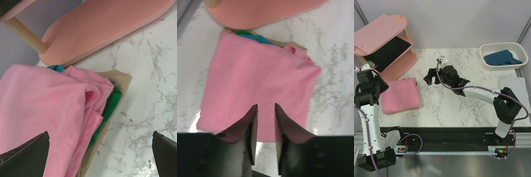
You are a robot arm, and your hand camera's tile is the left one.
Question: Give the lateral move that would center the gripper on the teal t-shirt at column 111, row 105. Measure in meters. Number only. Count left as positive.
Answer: -0.022

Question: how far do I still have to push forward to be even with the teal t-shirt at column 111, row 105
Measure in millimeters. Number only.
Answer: 162

